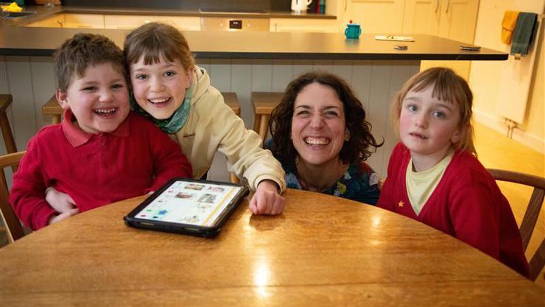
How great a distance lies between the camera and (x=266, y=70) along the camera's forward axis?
114 inches

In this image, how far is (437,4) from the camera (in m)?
5.03

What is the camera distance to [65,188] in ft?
4.74

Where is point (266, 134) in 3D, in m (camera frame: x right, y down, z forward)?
(-0.03, -0.10, 2.66)

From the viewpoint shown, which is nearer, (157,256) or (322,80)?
(157,256)

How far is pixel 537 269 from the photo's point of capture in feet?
4.59

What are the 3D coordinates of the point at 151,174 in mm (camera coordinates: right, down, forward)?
(-379, 65, 1513)

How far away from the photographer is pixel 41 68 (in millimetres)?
2637

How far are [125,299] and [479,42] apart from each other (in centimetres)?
516

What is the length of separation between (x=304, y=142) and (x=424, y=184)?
43 centimetres

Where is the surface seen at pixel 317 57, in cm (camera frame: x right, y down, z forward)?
(23, -49, 247)

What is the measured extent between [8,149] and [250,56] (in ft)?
4.40

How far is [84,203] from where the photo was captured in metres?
1.44

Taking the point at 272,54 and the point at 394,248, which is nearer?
the point at 394,248

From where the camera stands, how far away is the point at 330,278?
2.88ft

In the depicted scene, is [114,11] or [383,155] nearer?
[383,155]

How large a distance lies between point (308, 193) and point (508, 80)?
12.6ft

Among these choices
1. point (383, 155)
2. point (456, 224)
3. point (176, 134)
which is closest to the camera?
point (456, 224)

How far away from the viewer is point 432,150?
4.32 ft

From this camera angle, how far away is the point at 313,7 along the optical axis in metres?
5.37

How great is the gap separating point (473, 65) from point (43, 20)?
4.25 meters

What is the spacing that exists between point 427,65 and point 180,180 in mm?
4701

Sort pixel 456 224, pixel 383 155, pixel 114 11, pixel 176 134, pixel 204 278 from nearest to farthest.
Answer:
1. pixel 204 278
2. pixel 456 224
3. pixel 176 134
4. pixel 383 155
5. pixel 114 11
